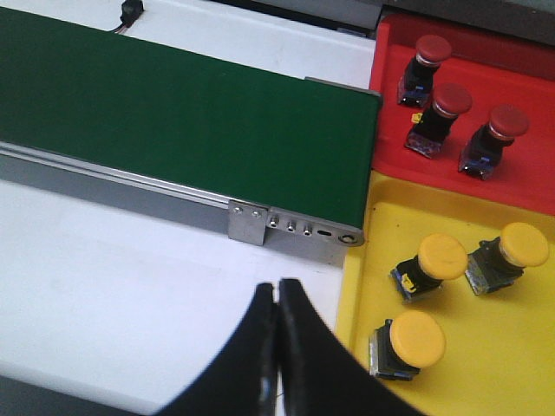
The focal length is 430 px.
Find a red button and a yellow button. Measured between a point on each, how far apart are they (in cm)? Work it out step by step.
Red button: at (432, 47), depth ≈ 45.0 cm
Yellow button: at (417, 337), depth ≈ 29.2 cm
Difference across the image ≈ 26.1 cm
Depth difference = 45.0 - 29.2 = 15.8 cm
Distance = √(difference across the image² + depth difference²) = √(26.1² + 15.8²) = 30.5 cm
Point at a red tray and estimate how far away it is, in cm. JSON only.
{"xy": [501, 69], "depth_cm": 55.6}
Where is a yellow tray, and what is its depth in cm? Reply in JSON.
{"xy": [496, 370], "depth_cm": 35.8}
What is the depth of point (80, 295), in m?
0.359
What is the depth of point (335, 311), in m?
0.374
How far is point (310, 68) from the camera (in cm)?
52.9
